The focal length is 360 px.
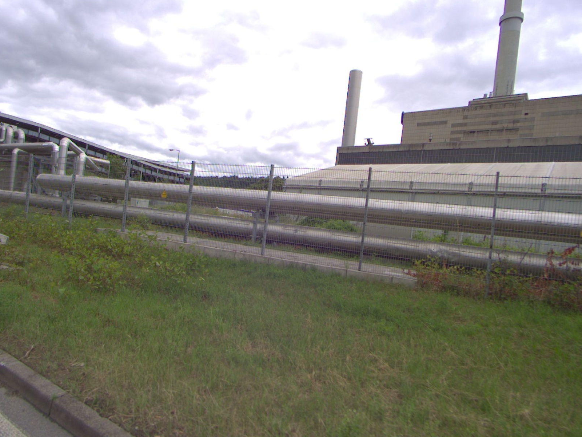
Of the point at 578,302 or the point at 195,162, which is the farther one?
the point at 195,162

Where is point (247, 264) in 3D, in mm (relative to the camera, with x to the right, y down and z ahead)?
(-1073, 1084, 8729)

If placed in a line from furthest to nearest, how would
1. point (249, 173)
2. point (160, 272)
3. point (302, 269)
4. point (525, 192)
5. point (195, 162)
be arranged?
1. point (525, 192)
2. point (195, 162)
3. point (249, 173)
4. point (302, 269)
5. point (160, 272)

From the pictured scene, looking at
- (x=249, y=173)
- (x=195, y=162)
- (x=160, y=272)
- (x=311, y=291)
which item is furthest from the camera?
(x=195, y=162)

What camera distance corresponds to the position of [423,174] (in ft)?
101

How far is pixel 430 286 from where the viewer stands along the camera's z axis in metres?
7.66

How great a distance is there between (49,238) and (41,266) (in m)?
4.17

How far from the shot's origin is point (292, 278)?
781cm

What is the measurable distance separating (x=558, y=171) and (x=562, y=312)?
82.8 ft

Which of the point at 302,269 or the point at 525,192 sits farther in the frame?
the point at 525,192

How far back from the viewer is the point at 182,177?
10312 millimetres

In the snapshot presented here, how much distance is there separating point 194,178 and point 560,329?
28.5 feet

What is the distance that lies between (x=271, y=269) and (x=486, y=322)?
173 inches

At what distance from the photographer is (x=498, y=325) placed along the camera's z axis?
5.83 m

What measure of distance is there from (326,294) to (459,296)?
2.79 meters

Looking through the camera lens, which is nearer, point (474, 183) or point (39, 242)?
point (39, 242)

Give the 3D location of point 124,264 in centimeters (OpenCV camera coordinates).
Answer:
(-350, 92, 733)

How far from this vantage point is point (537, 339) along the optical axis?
5.35 metres

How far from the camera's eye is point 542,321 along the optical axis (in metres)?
5.98

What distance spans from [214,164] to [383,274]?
5320 millimetres

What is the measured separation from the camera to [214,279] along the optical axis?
7082 millimetres

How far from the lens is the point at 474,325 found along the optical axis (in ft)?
18.9

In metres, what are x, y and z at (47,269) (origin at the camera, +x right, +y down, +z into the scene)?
(-4.58, 0.92, 6.47)
